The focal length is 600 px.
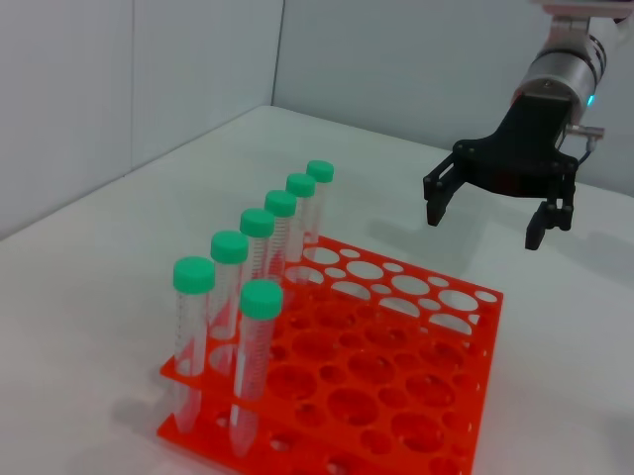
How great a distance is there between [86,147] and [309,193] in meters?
0.272

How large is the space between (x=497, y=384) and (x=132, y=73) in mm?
453

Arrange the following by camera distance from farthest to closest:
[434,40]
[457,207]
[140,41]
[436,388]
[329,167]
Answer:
[434,40], [457,207], [140,41], [329,167], [436,388]

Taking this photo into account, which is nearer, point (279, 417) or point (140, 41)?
point (279, 417)

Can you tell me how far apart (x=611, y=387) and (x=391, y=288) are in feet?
0.634

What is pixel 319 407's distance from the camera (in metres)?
0.325

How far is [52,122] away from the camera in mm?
529

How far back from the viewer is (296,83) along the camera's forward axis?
96.3cm

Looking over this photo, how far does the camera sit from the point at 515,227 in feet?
2.347

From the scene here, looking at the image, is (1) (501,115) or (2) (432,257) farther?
(1) (501,115)

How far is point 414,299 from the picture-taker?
1.439ft

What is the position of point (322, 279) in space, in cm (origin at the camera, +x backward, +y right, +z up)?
(-46.2, 0.9, -3.0)

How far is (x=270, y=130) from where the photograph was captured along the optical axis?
0.872 metres

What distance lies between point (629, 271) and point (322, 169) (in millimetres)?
407

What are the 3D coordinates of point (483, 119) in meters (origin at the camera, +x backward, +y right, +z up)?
(-0.898, 0.257, 0.179)

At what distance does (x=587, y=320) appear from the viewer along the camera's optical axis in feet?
1.829

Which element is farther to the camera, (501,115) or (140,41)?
(501,115)

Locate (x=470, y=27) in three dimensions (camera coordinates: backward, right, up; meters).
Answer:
(-0.851, 0.223, 0.298)

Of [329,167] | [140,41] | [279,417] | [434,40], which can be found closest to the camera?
[279,417]

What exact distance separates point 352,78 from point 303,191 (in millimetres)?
558

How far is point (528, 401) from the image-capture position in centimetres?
44.2

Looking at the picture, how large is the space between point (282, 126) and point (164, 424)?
0.615 metres

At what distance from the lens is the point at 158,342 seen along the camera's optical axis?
42.9cm
